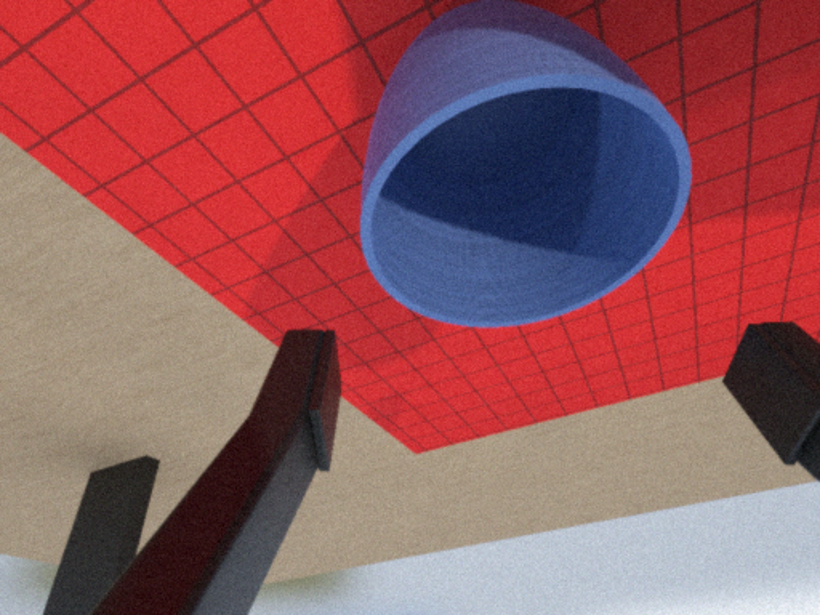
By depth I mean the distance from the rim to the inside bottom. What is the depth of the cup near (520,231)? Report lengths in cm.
6.9 cm
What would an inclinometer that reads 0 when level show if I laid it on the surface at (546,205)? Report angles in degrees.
79°
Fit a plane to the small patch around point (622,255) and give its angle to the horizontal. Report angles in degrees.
89°
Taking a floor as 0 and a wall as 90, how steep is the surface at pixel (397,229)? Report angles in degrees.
84°
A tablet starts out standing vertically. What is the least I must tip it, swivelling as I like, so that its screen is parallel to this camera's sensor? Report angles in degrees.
39°
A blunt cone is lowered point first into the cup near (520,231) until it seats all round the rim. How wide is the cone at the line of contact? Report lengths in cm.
8.5 cm
